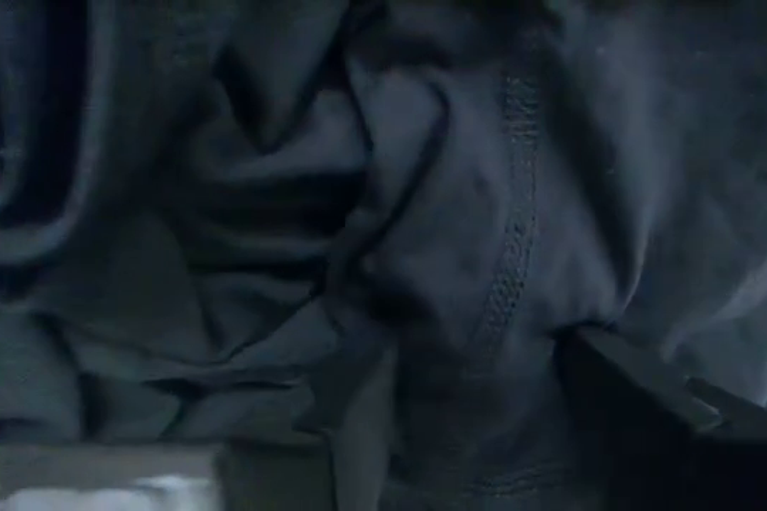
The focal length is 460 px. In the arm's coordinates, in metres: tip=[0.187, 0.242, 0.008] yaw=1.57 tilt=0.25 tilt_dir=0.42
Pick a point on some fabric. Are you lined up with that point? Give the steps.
Fabric: pixel (507, 284)
Going straight down, the gripper lands at: (487, 334)
Offset right in the image ≈ 0.001 m
Offset up in the image ≈ 0.024 m
Image right, in the arm's axes = (cos(yaw), sin(yaw)) = (cos(1.57), sin(1.57)) = (0.001, 1.000)
Image up, in the arm's axes = (-sin(yaw), cos(yaw)) = (-1.000, 0.001)
Move = offset right × image right + offset up × image up = 0.001 × (0.001, 1.000) + 0.024 × (-1.000, 0.001) = (-0.024, 0.001) m
New position = tip + move = (0.187, 0.242) + (-0.024, 0.001) = (0.163, 0.243) m
Distance to move = √((-0.024)² + 0.001²) = 0.024 m
Lined up (within 0.02 m)? 0.024 ≥ 0.02, so no
